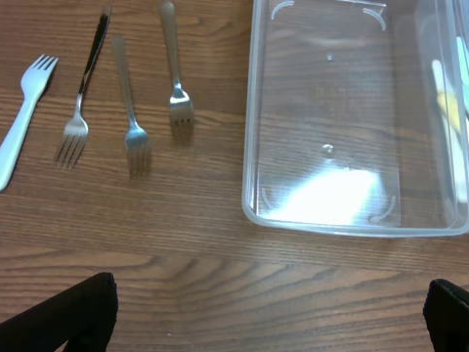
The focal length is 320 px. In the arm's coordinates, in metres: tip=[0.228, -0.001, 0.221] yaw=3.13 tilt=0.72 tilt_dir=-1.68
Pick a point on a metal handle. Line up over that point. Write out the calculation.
Metal handle: pixel (170, 25)
Where the gripper would land: (249, 269)
Gap right in the picture ≈ -0.104 m
Gap up in the picture ≈ 0.278 m
Picture right, in the arm's axes = (cos(yaw), sin(yaw)) = (cos(3.13), sin(3.13)) = (-1.000, 0.012)
Picture up, in the arm's axes = (-sin(yaw), cos(yaw)) = (-0.012, -1.000)
Move = gap right × picture right + gap up × picture up = -0.104 × (-1.000, 0.012) + 0.278 × (-0.012, -1.000) = (0.101, -0.279) m
Goal = tip + move = (0.228, -0.001) + (0.101, -0.279) = (0.329, -0.280) m
Distance to move = √(0.101² + (-0.279)²) = 0.297 m
Lined up to begin with (within 0.02 m)? 0.297 ≥ 0.02, so no
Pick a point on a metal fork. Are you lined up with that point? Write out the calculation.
Metal fork: pixel (138, 147)
Where the gripper would land: (249, 269)
Gap right in the picture ≈ -0.122 m
Gap up in the picture ≈ 0.123 m
Picture right, in the arm's axes = (cos(yaw), sin(yaw)) = (cos(3.13), sin(3.13)) = (-1.000, 0.012)
Picture up, in the arm's axes = (-sin(yaw), cos(yaw)) = (-0.012, -1.000)
Move = gap right × picture right + gap up × picture up = -0.122 × (-1.000, 0.012) + 0.123 × (-0.012, -1.000) = (0.121, -0.124) m
Goal = tip + move = (0.228, -0.001) + (0.121, -0.124) = (0.349, -0.125) m
Distance to move = √(0.121² + (-0.124)²) = 0.173 m
Lined up (within 0.02 m)? 0.173 ≥ 0.02, so no
